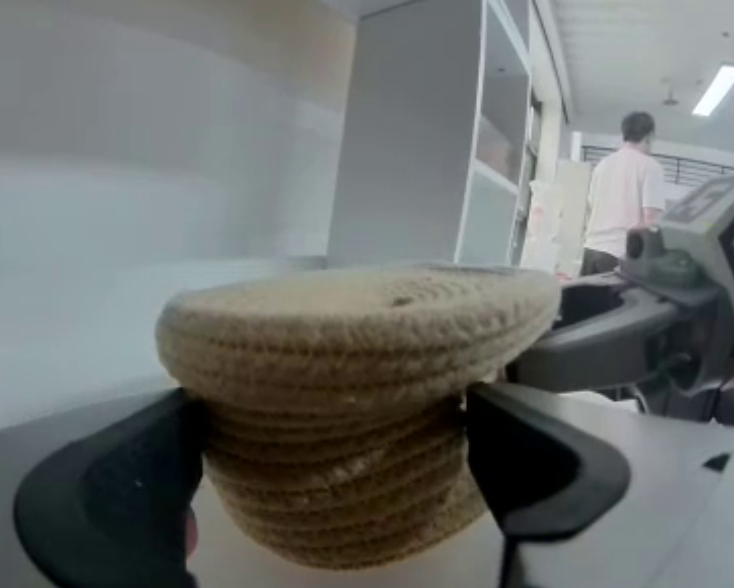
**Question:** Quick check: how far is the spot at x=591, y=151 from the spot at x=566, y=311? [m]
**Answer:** ~5.461 m

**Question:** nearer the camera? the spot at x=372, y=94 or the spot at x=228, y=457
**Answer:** the spot at x=228, y=457

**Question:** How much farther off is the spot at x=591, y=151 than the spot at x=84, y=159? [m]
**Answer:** ~3.639 m

